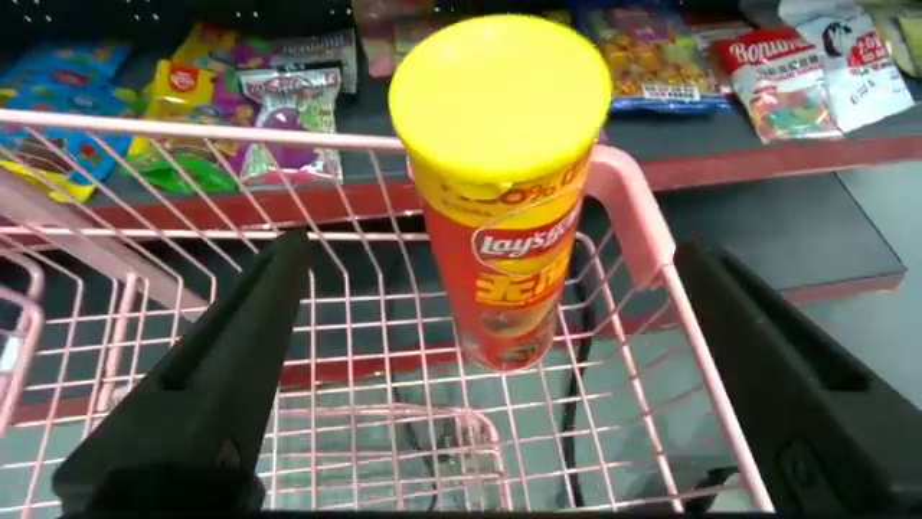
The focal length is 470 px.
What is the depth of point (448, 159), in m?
0.142
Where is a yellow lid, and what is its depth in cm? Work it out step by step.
Position in the image: (500, 85)
Edge pixels: (395, 128), (606, 71)
Span in the image = √((606 - 395)² + (128 - 71)²) = 219 px
Physical span ≈ 7.1 cm
Depth = focal length · physical span / span in the image = 470 · 7.1 / 219 = 15.2 cm
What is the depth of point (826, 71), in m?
0.639
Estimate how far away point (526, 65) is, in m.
0.155
